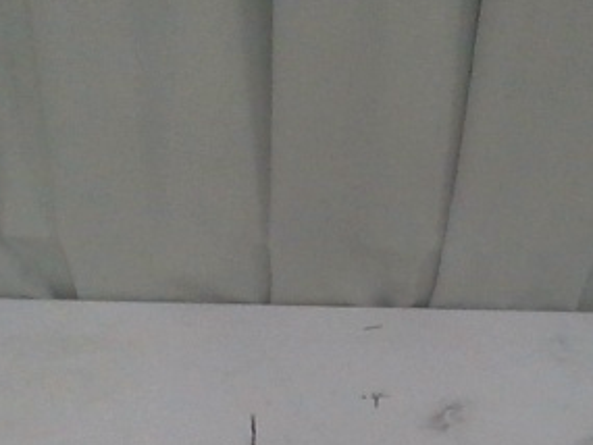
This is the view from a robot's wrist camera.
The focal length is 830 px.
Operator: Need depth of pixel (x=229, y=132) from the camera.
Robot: 53.8 cm
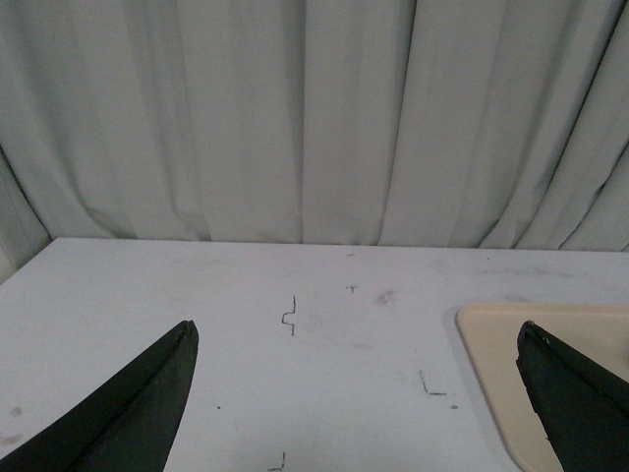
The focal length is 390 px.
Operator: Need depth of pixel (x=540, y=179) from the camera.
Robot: 54.5 cm
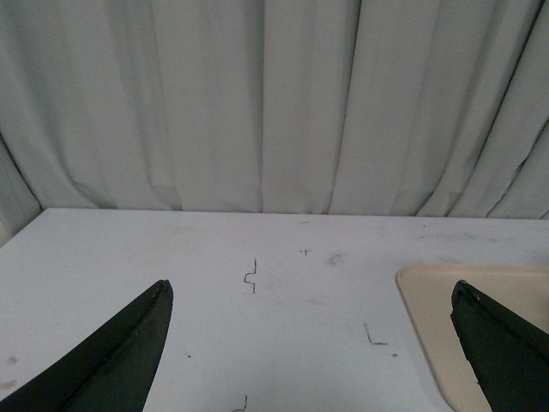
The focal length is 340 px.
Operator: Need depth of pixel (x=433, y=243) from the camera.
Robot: 56.3 cm
